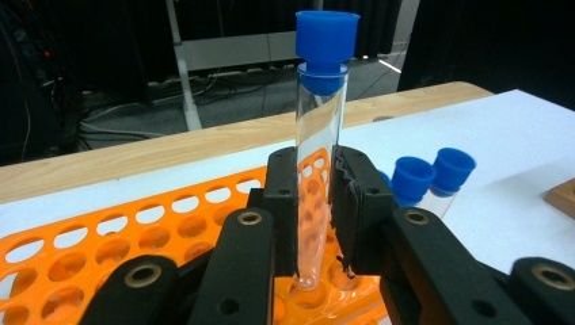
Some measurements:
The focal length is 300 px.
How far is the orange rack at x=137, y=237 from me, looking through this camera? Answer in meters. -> approximately 0.175 m
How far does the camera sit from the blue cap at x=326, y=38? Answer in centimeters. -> approximately 6.1 cm
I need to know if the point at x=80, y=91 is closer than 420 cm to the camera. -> yes
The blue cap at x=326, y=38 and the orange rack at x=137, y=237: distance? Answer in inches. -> approximately 6.5 in
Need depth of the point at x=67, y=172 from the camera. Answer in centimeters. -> approximately 32.2 cm
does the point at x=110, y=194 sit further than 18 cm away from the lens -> yes
